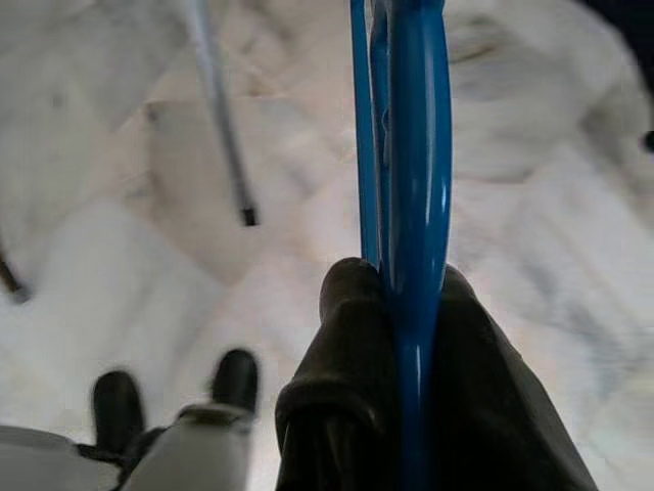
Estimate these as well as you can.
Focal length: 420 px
Compared with point (x=507, y=97), is point (x=614, y=391) farther from the camera?
A. Yes B. No
B
For this image, determine the depth of point (x=515, y=295).
A. 671 mm B. 1223 mm
A
What's the distance to point (x=11, y=285) from the camera position?
A. 609 mm B. 1125 mm
A
Depth of point (x=22, y=74) from the viewer?
A. 824 mm B. 1705 mm
A
how far away is point (x=148, y=372) from the camera in this shot
A. 625 mm B. 928 mm
A
